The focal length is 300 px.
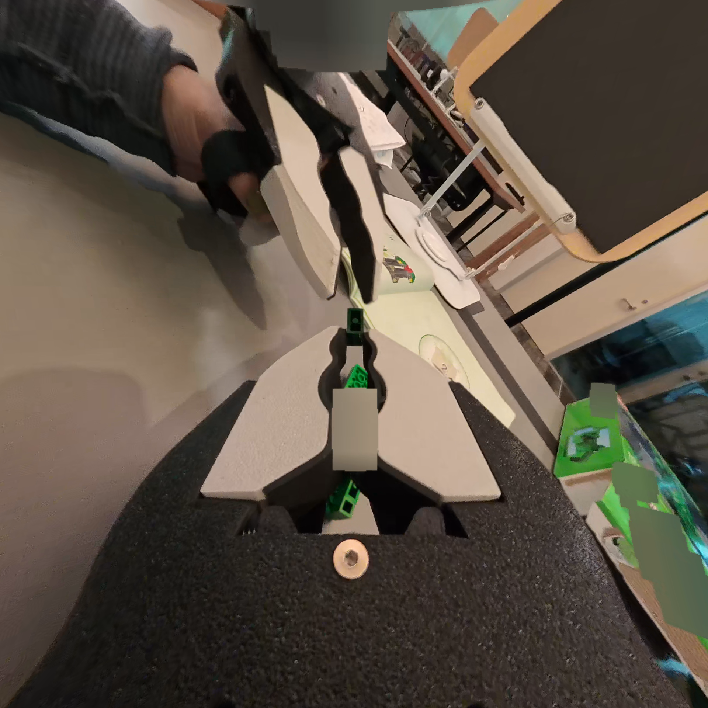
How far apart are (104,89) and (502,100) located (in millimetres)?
444

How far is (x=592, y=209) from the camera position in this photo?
361mm

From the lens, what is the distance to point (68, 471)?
108 mm

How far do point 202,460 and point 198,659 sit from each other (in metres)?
0.037

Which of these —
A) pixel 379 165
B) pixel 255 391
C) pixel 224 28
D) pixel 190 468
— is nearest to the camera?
pixel 190 468

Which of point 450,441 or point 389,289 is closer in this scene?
point 450,441

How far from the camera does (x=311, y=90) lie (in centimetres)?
14.8

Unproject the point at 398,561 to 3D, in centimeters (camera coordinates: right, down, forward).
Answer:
(0.7, 3.4, 4.9)

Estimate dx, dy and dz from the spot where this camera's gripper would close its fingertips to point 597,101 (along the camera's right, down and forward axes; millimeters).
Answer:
(288, -289, 208)

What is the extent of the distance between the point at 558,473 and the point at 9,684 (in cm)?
44.5

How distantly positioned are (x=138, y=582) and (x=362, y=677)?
39mm

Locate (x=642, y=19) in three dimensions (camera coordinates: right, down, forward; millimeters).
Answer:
(323, -374, 332)

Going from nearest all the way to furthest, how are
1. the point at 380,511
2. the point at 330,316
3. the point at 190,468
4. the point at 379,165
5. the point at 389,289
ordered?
the point at 190,468 < the point at 380,511 < the point at 330,316 < the point at 389,289 < the point at 379,165

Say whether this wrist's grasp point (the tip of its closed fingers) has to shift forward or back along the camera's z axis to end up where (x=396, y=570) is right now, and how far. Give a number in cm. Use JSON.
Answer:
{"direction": "back", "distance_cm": 9.5}

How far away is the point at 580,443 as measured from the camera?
39.3 centimetres

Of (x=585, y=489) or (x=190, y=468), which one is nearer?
(x=190, y=468)

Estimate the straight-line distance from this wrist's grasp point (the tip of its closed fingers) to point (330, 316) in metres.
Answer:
0.109

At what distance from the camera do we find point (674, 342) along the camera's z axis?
112.13 inches

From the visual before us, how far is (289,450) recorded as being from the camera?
0.072 m

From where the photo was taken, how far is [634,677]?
41mm

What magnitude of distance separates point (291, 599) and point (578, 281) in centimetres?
162.4

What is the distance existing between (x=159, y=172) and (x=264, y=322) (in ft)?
0.426

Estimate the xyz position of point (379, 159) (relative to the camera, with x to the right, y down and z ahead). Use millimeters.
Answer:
(46, -341, 521)

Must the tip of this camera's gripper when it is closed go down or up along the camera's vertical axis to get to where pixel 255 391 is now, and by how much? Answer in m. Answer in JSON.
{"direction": "down", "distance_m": 0.021}

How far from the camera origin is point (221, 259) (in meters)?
0.205

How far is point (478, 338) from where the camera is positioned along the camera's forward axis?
444 millimetres

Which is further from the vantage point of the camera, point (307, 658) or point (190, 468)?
point (190, 468)
